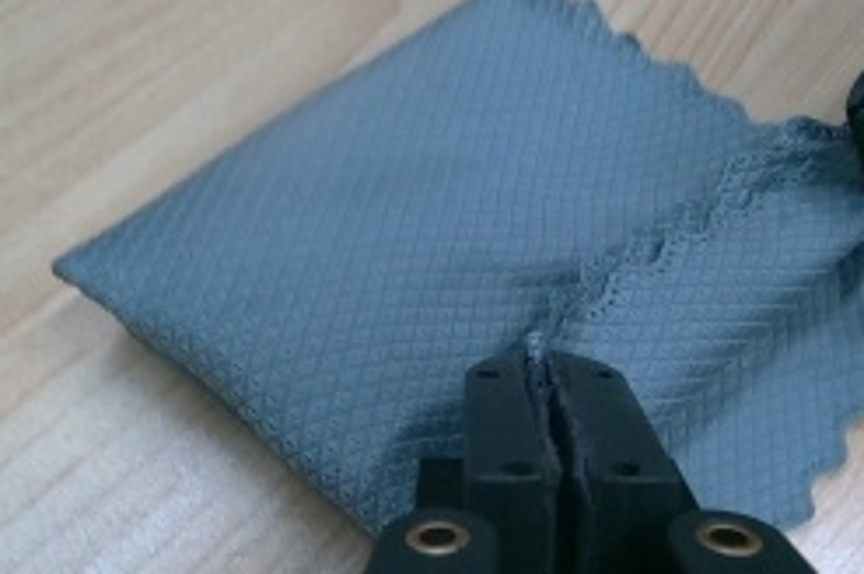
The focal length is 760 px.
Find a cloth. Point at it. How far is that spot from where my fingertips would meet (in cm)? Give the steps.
Where the fingertips would meet: at (526, 425), depth ≈ 11.4 cm
Cloth: at (508, 194), depth ≈ 14.2 cm
Forward = object depth − fingertip depth = 14.2 − 11.4 = 2.8 cm
Right of the fingertips ≈ -0.1 cm
Down from the fingertips ≈ -4.1 cm
Total distance = √(forward² + right² + down²) = √(2.8² + (-0.1)² + (-4.1)²) = 5.0 cm
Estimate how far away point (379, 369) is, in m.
0.11
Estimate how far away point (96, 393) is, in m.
0.13
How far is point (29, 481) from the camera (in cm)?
12.0
